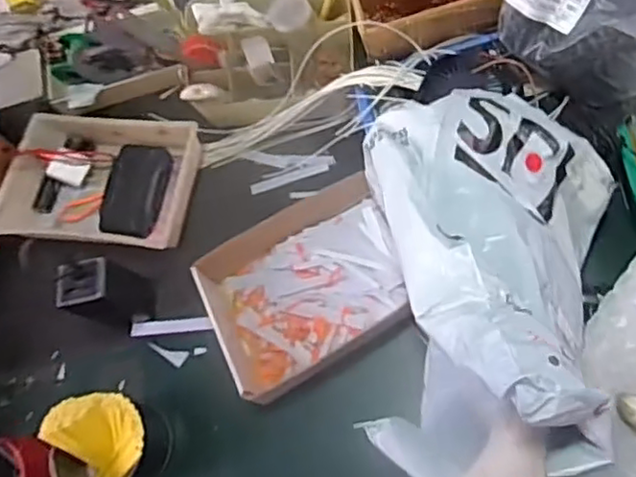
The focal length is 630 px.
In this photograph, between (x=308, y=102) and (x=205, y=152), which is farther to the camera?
(x=205, y=152)

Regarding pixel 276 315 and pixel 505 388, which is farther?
pixel 276 315

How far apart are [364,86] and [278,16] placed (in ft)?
0.462

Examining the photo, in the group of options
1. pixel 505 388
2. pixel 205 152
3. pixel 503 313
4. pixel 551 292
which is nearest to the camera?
pixel 505 388

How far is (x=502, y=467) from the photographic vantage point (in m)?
0.421

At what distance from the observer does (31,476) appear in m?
0.794

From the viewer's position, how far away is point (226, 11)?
2.871ft

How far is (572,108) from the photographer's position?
2.369 feet

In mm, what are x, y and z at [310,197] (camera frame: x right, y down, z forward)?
(-5, -59, 839)

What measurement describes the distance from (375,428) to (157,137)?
52.8 cm

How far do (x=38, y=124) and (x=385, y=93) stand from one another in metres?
0.490

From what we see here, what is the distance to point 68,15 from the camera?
3.455 ft

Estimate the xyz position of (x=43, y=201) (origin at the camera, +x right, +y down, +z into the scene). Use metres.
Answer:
(-0.368, -0.063, 0.957)

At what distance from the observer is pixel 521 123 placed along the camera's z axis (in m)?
0.636

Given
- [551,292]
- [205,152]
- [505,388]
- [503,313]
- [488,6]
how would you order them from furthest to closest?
1. [205,152]
2. [488,6]
3. [551,292]
4. [503,313]
5. [505,388]

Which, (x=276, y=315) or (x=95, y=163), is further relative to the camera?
(x=95, y=163)

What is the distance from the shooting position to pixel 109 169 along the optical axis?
968 mm

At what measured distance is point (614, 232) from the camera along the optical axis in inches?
30.21

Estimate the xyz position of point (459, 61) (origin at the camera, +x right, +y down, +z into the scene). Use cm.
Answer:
(17.3, -21.6, 73.0)

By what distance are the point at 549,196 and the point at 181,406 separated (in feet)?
1.657

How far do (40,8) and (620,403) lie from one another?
102.5 centimetres

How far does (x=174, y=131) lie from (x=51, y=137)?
0.183 m

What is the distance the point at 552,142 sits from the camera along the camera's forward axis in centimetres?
65.2
